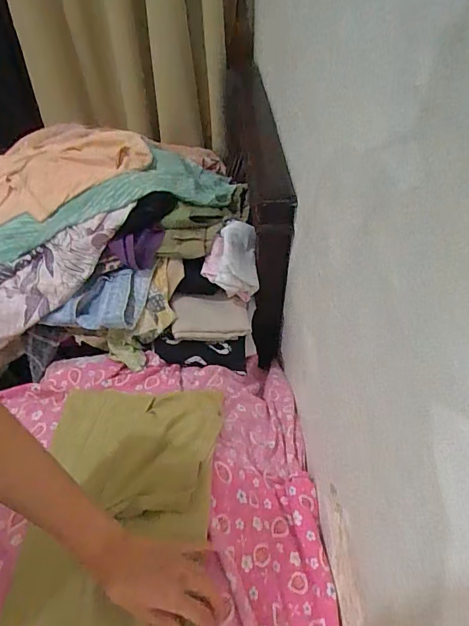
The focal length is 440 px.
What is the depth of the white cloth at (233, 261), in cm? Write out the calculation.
Opposite edges: (231, 220), (231, 297)
Real span ≈ 13.9 cm
Apparent span = 297 - 220 = 77 px
Distance = focal length * real span / apparent span = 440 * 13.9 / 77 = 79.4 cm
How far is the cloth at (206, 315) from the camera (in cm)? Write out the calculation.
Opposite edges: (172, 325), (251, 325)
Real span ≈ 14.1 cm
Apparent span = 251 - 172 = 79 px
Distance = focal length * real span / apparent span = 440 * 14.1 / 79 = 78.5 cm
